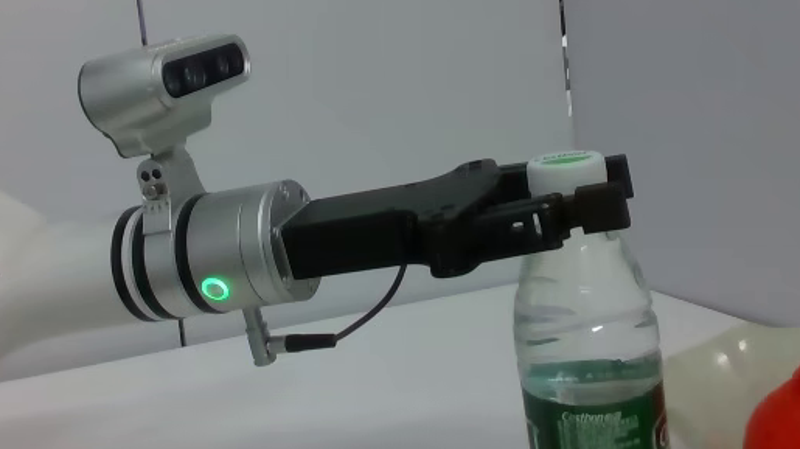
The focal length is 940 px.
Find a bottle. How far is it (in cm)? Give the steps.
Position in the image: (584, 320)
Edges: (522, 387), (660, 374)
Size in pixels = sqrt((660 - 522)**2 + (387 - 374)**2) = 139 px
True size ~ 5.6 cm
Distance = focal length * true size / size in pixels = 940 * 5.6 / 139 = 37.9 cm
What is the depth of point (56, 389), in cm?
72.9
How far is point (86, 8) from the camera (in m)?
0.78
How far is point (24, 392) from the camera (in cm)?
73.2
